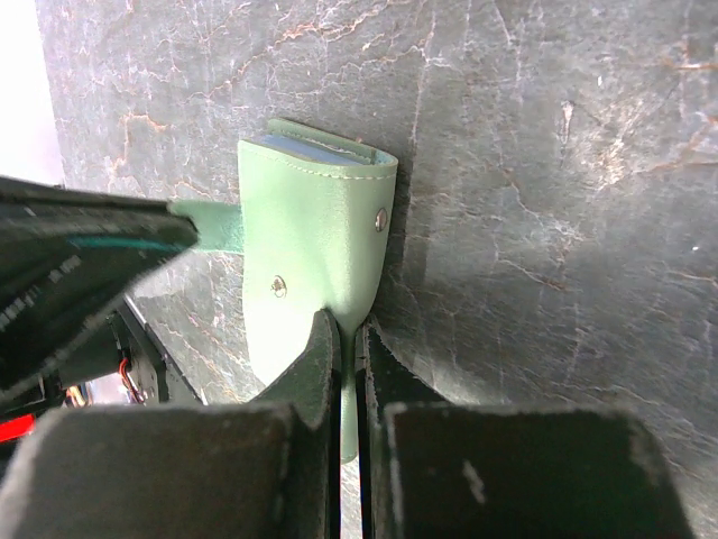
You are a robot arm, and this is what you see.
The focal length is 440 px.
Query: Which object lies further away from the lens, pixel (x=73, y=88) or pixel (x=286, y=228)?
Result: pixel (x=73, y=88)
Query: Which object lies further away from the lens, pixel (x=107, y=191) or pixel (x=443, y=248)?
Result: pixel (x=107, y=191)
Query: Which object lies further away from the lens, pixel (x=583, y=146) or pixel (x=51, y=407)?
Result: pixel (x=51, y=407)
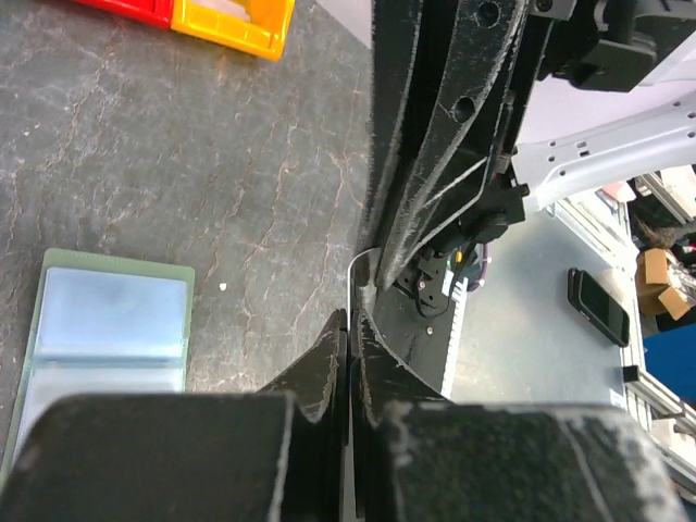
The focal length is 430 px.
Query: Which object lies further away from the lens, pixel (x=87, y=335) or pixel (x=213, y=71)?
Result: pixel (x=213, y=71)
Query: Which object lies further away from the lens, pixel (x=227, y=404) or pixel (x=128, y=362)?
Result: pixel (x=128, y=362)
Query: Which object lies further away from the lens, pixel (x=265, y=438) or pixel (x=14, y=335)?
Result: pixel (x=14, y=335)
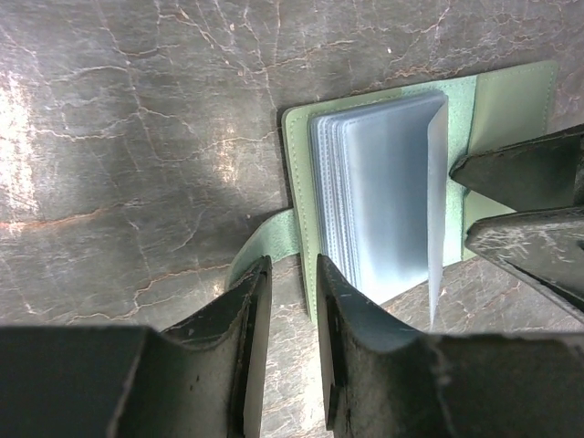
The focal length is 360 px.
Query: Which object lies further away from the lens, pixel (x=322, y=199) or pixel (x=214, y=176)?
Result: pixel (x=322, y=199)
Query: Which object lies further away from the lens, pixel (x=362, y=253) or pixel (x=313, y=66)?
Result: pixel (x=362, y=253)
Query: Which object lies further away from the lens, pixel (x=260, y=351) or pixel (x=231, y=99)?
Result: pixel (x=231, y=99)
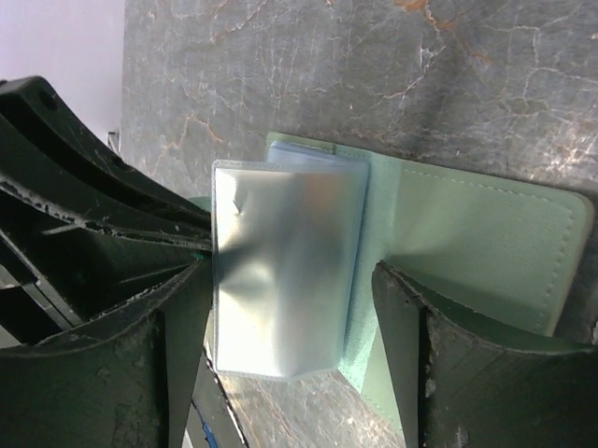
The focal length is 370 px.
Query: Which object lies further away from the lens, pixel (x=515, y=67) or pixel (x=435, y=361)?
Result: pixel (x=515, y=67)
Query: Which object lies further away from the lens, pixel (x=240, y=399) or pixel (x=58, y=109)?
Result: pixel (x=240, y=399)
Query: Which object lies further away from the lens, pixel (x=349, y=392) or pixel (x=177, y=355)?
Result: pixel (x=349, y=392)
